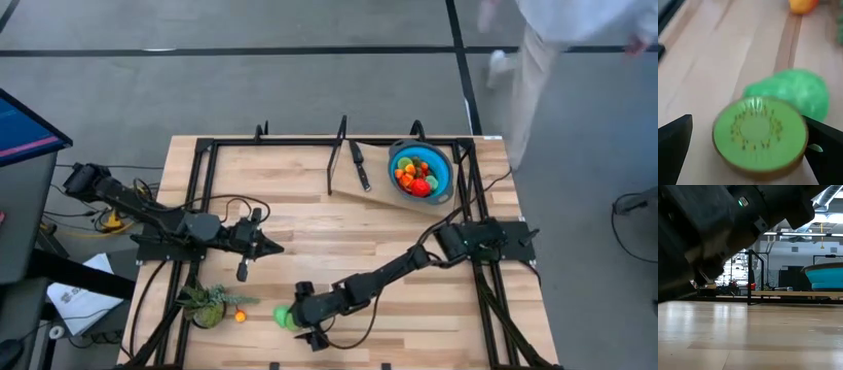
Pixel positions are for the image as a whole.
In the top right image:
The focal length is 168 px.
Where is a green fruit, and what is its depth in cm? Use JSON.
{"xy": [790, 88], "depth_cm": 11.1}
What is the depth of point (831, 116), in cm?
12.3
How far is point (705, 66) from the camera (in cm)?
15.6
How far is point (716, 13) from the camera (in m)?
0.196
